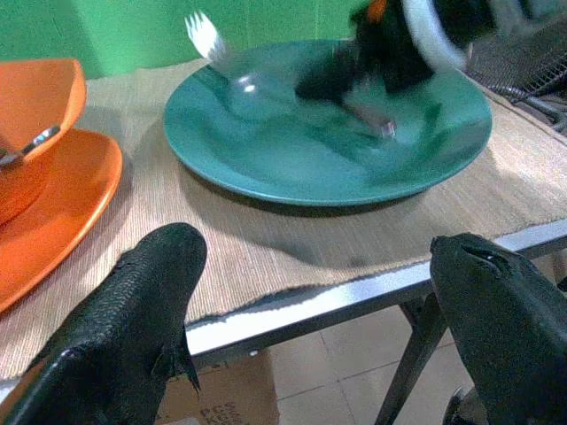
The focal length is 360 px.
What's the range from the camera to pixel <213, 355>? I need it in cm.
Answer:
Approximately 16 cm.
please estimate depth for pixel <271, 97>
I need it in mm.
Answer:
Approximately 303 mm.
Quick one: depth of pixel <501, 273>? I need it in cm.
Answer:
Approximately 7 cm.
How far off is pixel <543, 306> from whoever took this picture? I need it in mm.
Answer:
Approximately 62 mm.
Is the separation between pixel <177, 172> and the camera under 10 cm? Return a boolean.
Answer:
False
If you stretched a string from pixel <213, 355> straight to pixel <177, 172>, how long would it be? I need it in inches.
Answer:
Approximately 5 in.
